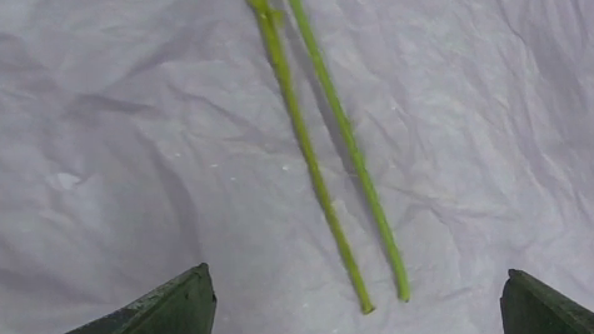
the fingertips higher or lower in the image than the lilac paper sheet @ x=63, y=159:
lower
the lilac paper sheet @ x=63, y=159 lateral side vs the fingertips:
left
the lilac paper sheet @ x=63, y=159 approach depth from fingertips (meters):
0.070
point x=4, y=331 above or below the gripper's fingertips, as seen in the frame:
below
